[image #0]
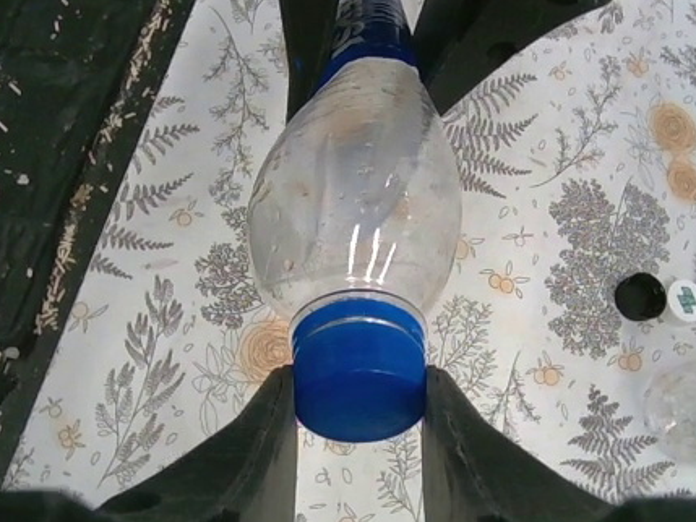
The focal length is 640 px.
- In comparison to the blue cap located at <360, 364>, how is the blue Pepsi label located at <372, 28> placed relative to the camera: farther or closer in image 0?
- farther
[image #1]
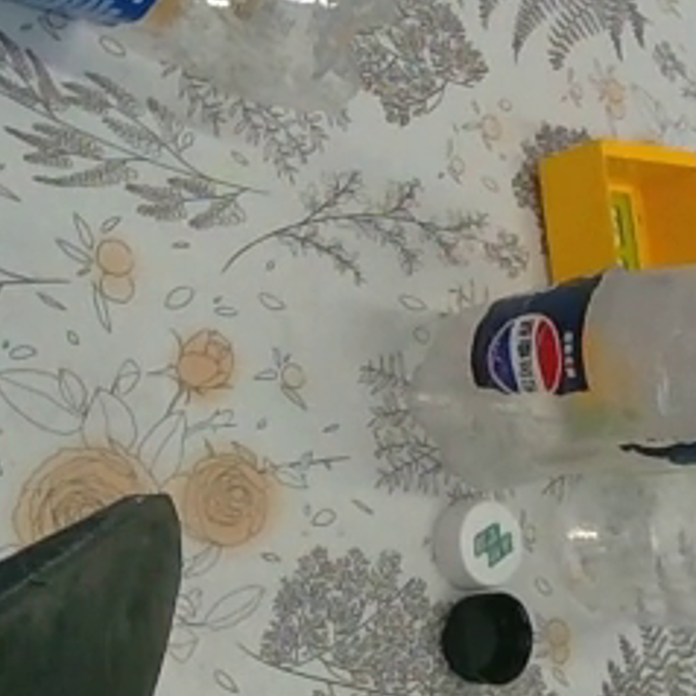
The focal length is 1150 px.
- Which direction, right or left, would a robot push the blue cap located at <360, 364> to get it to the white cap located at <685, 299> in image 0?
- right
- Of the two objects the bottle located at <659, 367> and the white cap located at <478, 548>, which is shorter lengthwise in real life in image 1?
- the white cap
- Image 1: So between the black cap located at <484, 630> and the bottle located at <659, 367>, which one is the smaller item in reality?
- the black cap
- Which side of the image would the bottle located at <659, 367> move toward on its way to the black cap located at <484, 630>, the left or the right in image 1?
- left
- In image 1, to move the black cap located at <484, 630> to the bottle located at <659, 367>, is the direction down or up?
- up
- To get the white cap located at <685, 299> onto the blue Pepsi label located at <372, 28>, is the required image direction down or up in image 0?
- up
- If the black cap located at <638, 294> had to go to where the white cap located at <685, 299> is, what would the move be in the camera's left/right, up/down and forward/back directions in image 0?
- right by 0.030m; down by 0.003m; back by 0.002m
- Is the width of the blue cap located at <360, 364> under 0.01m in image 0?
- no
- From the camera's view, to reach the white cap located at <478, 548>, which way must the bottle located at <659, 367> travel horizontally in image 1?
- left
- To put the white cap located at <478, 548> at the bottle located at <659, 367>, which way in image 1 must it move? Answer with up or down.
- up
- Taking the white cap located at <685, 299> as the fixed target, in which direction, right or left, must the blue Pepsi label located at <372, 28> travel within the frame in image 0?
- right
